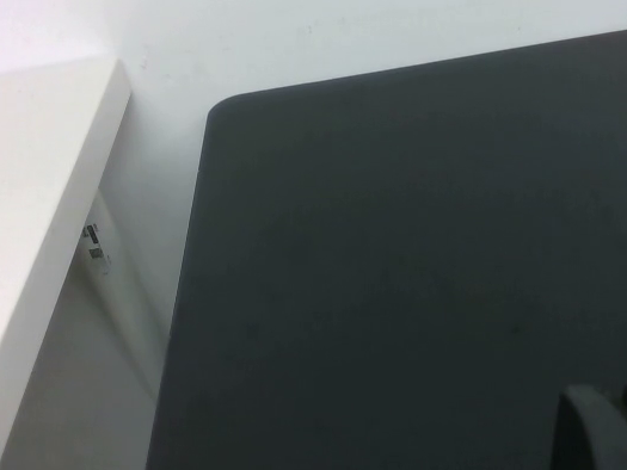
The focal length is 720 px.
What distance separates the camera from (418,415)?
385mm

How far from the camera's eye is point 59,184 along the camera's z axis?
0.555 m

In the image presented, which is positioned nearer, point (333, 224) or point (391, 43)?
point (333, 224)

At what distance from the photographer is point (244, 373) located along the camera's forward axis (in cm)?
42.8

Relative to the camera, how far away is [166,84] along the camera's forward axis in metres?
0.727

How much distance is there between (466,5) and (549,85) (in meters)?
0.113

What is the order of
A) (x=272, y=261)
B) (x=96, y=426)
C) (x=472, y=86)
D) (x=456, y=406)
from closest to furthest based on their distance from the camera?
1. (x=456, y=406)
2. (x=272, y=261)
3. (x=472, y=86)
4. (x=96, y=426)

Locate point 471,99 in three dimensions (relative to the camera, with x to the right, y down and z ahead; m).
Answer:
(0.139, -0.119, 0.640)

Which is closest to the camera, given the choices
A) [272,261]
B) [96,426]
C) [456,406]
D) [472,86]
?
[456,406]

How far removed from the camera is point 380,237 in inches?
19.99

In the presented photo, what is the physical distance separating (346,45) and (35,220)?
1.108 ft

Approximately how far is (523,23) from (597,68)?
8.7cm

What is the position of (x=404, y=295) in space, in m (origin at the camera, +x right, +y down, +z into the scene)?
(0.058, 0.038, 0.459)

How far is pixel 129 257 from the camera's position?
0.865 meters

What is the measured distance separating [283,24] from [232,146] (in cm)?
13.6

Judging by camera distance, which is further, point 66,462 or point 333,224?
point 66,462

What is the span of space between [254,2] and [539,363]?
0.435 m

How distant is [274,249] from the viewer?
0.515 m

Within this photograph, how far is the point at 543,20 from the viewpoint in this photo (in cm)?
68.9

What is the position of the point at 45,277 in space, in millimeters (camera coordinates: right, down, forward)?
(-179, 29, 494)

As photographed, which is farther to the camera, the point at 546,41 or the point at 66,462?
the point at 66,462

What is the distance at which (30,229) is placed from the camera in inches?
20.15

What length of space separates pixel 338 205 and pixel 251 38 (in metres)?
0.236
